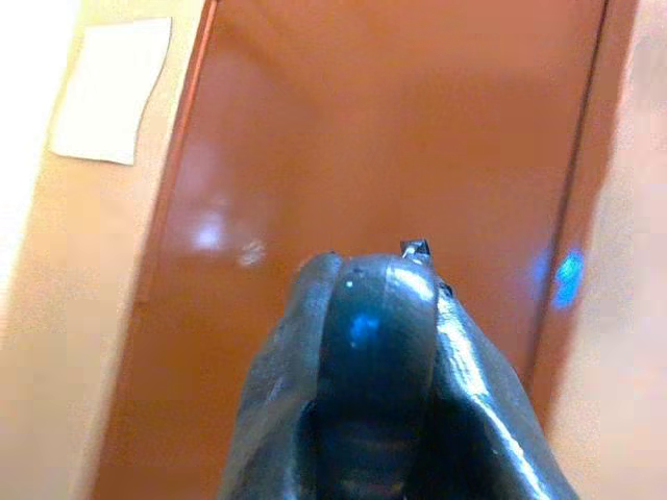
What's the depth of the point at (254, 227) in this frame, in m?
0.849 meters
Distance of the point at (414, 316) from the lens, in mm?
58 millimeters
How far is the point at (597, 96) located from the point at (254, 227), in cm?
62.2 centimeters
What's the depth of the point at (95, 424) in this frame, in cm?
89.9 centimeters
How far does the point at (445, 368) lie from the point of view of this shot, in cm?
6.1 centimeters
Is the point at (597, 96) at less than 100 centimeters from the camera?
yes
